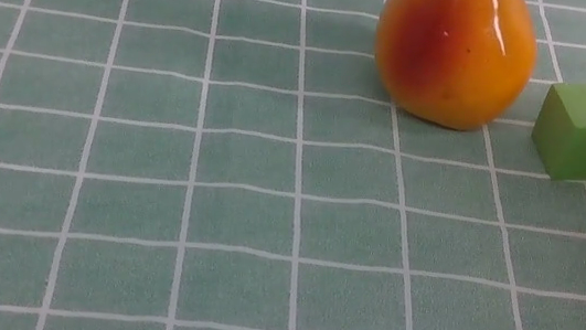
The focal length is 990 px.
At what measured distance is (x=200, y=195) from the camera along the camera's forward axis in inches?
17.34

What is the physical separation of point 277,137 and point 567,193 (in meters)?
0.142

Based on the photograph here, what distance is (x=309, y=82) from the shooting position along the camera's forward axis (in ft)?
1.690

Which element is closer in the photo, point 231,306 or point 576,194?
point 231,306

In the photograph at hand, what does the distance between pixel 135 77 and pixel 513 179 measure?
191mm

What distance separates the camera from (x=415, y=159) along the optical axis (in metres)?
0.481

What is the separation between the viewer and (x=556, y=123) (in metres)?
0.481

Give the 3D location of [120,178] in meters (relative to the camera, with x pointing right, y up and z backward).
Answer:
(-0.076, -0.006, -0.442)

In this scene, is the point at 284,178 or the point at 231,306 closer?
the point at 231,306

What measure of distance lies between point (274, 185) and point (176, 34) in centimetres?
12.1

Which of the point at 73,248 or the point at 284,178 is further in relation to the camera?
the point at 284,178

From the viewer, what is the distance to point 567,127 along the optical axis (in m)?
0.469

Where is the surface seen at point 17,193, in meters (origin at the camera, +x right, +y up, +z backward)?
(-0.117, -0.012, -0.425)

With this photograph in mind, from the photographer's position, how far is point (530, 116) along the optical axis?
0.520 m

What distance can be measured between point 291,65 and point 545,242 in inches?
6.37

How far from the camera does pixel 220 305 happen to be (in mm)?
394

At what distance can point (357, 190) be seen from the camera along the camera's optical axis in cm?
45.8

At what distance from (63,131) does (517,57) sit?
0.705 feet

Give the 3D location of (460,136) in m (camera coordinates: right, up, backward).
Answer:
(0.084, 0.014, -0.499)

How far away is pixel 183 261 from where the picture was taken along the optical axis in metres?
0.410

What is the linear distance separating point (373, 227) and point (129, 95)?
0.450 ft
